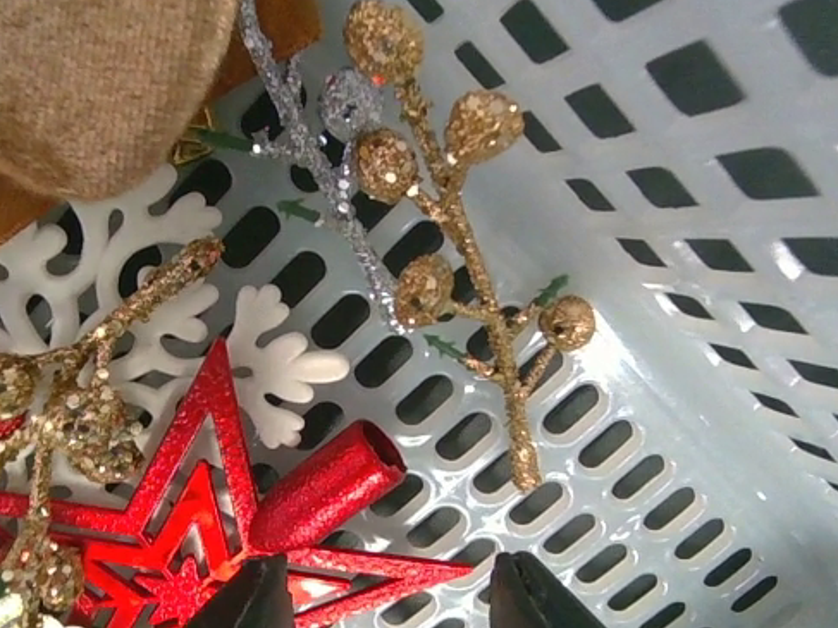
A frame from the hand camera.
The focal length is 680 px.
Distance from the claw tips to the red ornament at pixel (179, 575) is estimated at 0.048 meters.
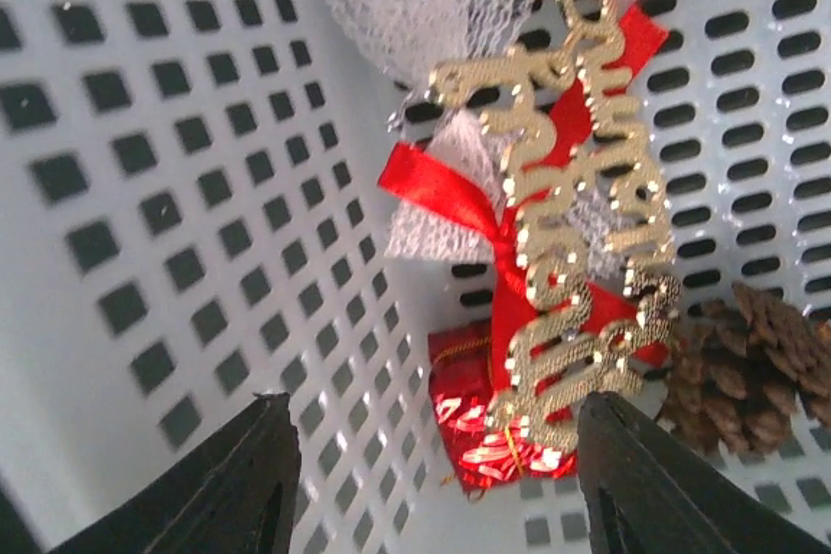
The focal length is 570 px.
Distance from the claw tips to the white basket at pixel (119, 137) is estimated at 0.069 meters.
